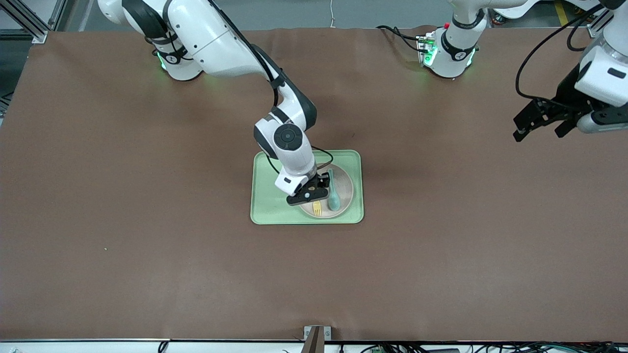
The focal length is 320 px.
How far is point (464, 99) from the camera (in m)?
1.249
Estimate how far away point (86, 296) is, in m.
1.014
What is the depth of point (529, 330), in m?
0.959
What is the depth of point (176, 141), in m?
1.213
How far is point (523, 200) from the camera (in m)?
1.104
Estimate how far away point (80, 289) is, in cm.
102.4
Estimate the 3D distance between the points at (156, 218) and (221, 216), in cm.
22.5
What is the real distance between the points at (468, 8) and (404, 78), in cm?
34.6
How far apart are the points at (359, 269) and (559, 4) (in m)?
2.790
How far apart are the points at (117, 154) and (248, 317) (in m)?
0.764
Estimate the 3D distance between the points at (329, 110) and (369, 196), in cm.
37.0
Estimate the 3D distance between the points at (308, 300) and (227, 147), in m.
0.611
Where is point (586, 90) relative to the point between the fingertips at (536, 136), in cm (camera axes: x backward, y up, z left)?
19.3, 4.1, 6.2
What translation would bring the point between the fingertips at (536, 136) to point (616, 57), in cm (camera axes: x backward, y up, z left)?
20.7, 8.4, 3.1
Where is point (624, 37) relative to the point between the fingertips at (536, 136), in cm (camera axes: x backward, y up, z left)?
22.1, 10.6, 3.4
